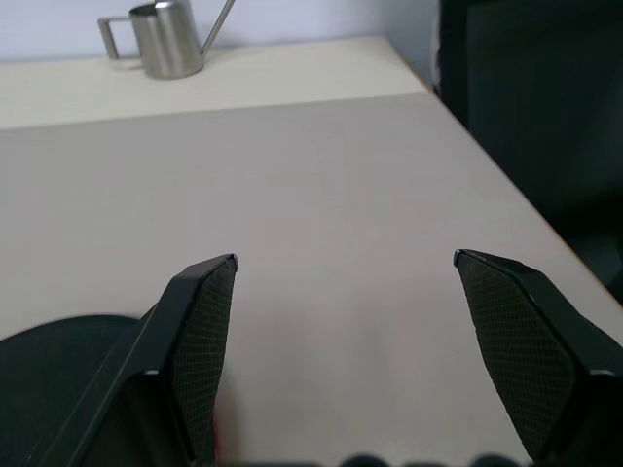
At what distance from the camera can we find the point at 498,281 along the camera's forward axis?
0.268ft

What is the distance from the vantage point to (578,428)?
0.201 ft

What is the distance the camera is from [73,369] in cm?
19.9

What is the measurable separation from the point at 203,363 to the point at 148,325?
0.046 ft

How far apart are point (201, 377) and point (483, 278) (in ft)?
0.215

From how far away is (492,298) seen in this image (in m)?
0.085

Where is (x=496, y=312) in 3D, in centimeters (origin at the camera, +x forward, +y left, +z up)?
(8.3, -4.1, -1.7)

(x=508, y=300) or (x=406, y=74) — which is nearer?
(x=508, y=300)

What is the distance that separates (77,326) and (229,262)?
0.549 ft

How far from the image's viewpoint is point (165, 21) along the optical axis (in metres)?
0.515

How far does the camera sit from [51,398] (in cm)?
18.9

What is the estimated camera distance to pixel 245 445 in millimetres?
168

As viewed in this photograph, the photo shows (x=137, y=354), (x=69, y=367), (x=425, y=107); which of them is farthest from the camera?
(x=425, y=107)

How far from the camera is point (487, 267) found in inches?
3.46

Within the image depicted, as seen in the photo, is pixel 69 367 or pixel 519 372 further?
pixel 69 367

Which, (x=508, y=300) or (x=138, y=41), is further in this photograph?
(x=138, y=41)

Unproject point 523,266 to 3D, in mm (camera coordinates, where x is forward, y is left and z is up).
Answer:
(81, -46, -7)

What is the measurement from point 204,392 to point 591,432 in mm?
66

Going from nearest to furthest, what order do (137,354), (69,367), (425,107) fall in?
(137,354) → (69,367) → (425,107)

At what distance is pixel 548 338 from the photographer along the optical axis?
0.065 m

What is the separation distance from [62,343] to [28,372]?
0.064 ft

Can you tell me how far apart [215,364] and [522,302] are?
0.206ft

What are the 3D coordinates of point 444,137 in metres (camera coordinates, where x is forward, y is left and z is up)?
(0.382, -0.138, 0.095)
